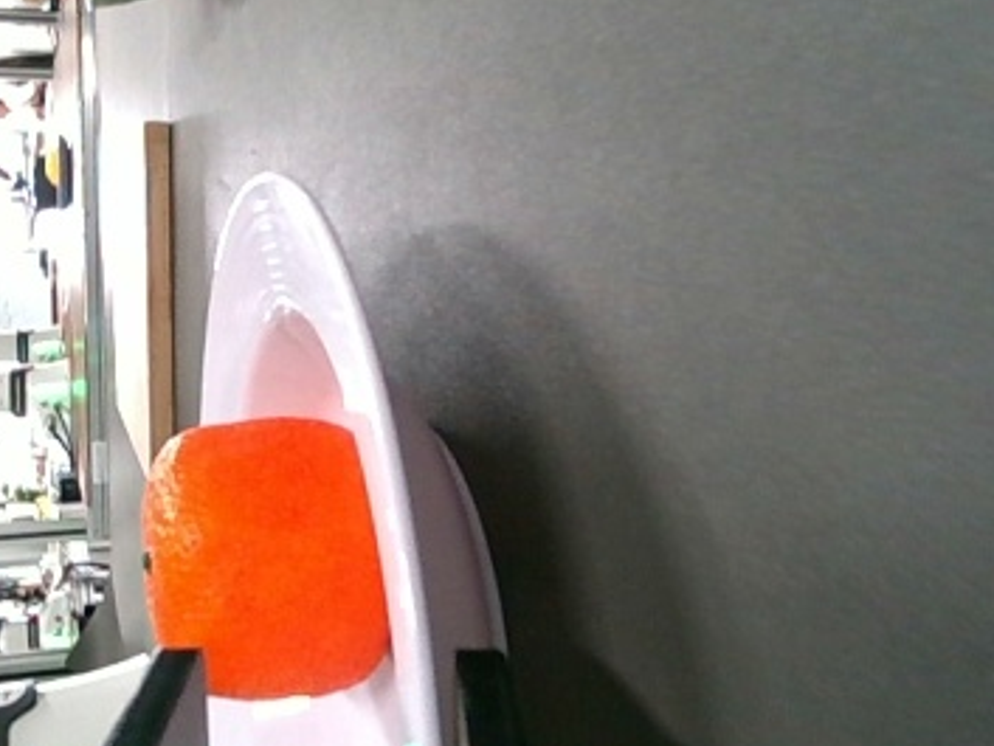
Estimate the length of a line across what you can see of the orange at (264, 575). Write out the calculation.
Physical size ≈ 5.6 cm
Endpoints: (244, 423), (280, 696)
Size in pixels = sqrt((280 - 244)^2 + (696 - 423)^2) = 275 px
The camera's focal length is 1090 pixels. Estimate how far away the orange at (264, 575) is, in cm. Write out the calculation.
Distance = focal length * physical size / size in pixels = 1090 * 5.6 / 275 = 22.2 cm
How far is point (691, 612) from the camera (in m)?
0.146
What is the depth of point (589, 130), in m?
0.171
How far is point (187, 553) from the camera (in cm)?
21.6
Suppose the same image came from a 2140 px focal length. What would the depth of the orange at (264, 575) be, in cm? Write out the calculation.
Distance = focal length * physical size / size in pixels = 2140 * 5.6 / 275 = 43.6 cm
